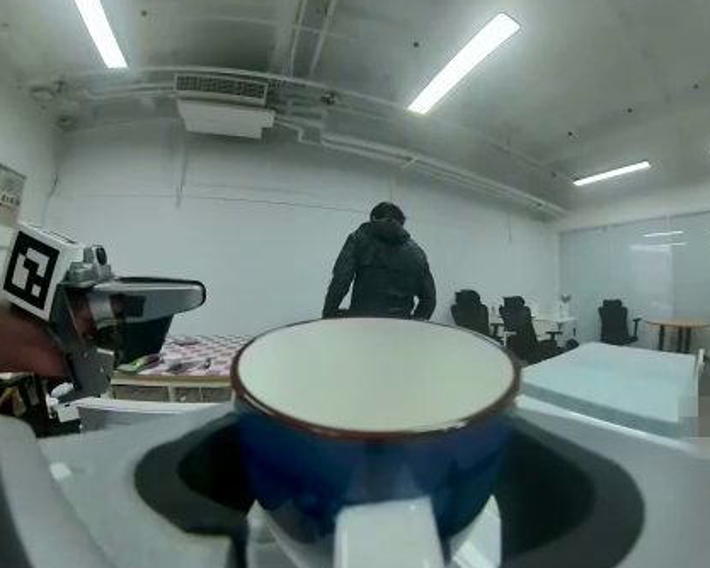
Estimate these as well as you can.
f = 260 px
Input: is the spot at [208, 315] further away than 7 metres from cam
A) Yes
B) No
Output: B
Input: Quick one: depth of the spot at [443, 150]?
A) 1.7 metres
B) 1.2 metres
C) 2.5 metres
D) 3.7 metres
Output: D
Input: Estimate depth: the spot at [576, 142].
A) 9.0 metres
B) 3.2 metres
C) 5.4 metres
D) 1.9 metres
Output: B
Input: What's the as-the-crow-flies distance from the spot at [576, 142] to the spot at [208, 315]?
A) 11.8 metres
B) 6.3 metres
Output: B
